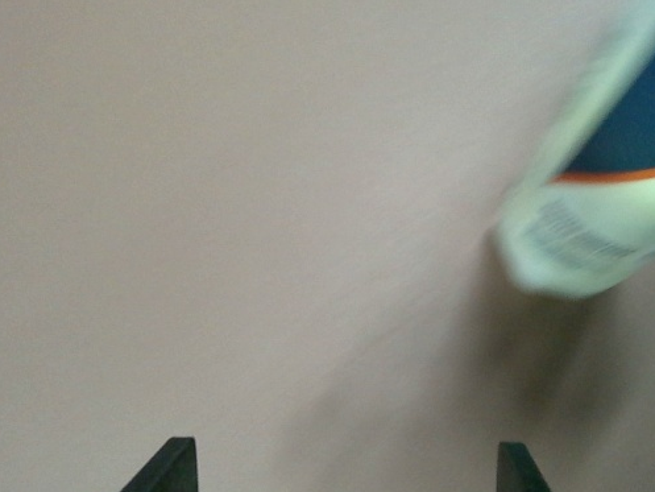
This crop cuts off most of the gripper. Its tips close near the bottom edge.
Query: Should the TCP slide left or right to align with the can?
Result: right
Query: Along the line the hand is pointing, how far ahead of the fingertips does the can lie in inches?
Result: 0.4 inches
